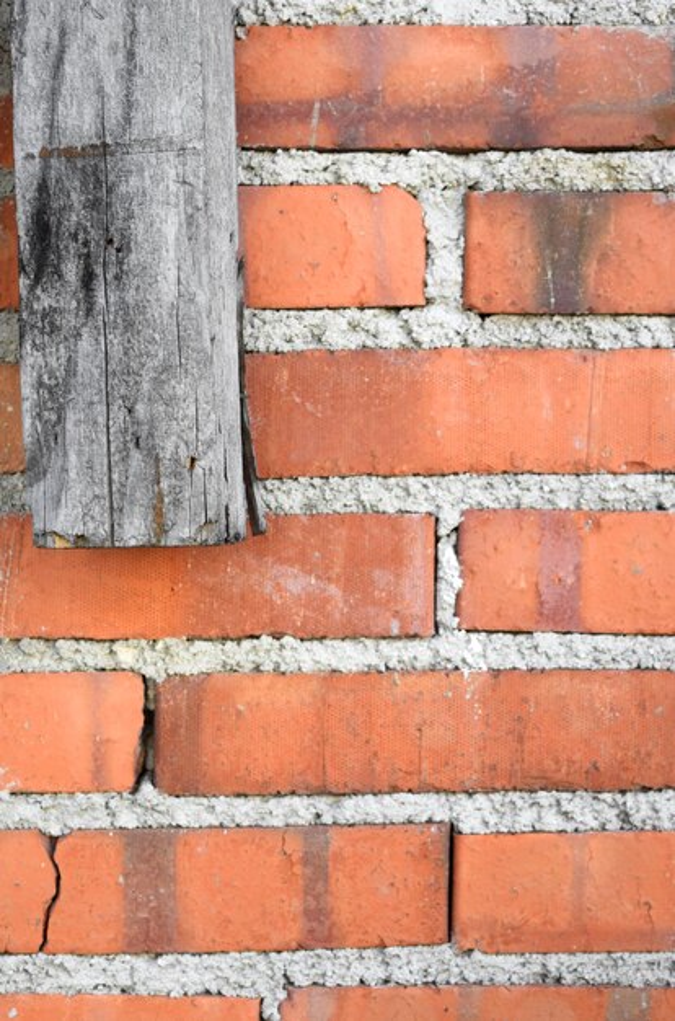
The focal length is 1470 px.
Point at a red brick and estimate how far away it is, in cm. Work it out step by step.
Location: (250, 891)
Edges: (57, 901), (445, 884)
Apparent size = sqrt((445 - 57)^2 + (901 - 884)^2) = 388 px
Real size: about 20.5 cm
Depth = focal length * real size / apparent size = 1470 * 20.5 / 388 = 77.7 cm
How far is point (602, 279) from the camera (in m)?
0.76
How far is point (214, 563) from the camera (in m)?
0.77
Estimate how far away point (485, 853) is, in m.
0.78
